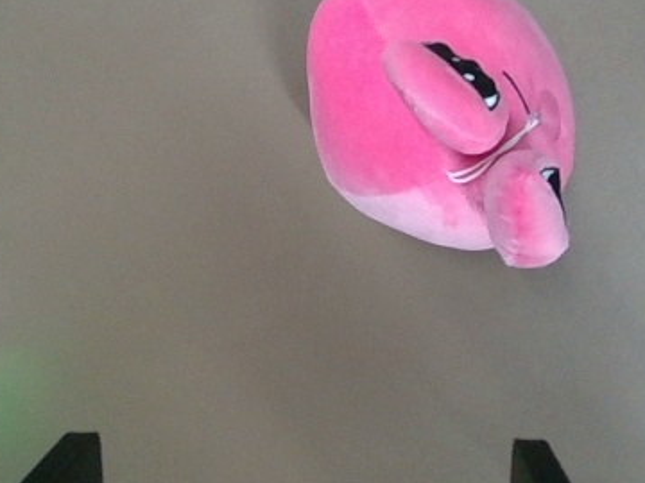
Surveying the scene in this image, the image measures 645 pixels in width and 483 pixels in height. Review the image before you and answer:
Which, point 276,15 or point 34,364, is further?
point 34,364

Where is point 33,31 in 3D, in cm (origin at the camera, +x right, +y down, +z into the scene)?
(-21.0, -15.3, 50.7)

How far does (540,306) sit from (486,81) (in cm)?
27.1

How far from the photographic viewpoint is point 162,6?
1.586ft

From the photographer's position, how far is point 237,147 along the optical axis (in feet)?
1.691

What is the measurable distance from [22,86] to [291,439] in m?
0.362

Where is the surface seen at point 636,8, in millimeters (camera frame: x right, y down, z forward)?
(202, -150, 430)

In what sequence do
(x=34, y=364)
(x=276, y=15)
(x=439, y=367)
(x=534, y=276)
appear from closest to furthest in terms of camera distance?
(x=276, y=15) < (x=534, y=276) < (x=439, y=367) < (x=34, y=364)

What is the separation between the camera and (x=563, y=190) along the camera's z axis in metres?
0.487

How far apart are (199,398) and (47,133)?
25.4 centimetres

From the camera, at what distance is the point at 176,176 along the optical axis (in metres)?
0.533

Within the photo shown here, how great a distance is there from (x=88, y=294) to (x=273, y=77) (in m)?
0.248

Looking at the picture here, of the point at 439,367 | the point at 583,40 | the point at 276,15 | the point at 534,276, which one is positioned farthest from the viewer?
the point at 439,367

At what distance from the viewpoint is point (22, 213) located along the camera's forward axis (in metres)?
0.570

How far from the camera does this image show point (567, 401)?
0.553 meters

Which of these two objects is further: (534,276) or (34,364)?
(34,364)

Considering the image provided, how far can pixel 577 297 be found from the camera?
516 millimetres

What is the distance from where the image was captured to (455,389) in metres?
0.565

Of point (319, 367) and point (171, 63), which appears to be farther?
point (319, 367)

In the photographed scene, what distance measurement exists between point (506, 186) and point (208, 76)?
0.880 ft

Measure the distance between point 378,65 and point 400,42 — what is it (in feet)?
0.129

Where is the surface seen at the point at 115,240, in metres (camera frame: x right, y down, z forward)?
(-0.166, -0.001, 0.565)

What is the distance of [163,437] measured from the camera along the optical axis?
0.637m
